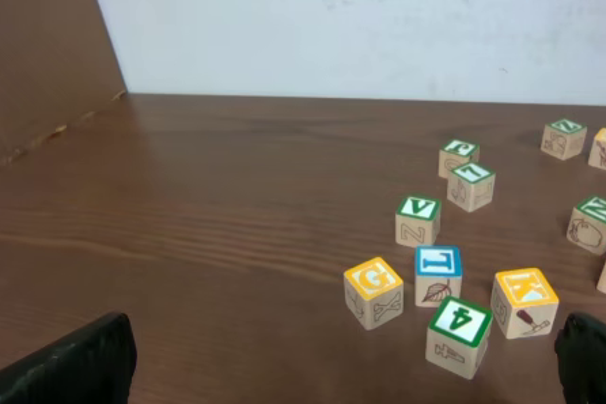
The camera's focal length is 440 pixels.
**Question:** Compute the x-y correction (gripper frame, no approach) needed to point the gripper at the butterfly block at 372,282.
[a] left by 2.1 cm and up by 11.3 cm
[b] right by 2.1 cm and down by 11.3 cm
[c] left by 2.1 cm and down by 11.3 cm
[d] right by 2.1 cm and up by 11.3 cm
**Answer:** [b] right by 2.1 cm and down by 11.3 cm

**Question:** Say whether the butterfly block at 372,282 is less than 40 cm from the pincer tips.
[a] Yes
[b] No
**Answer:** [a] Yes

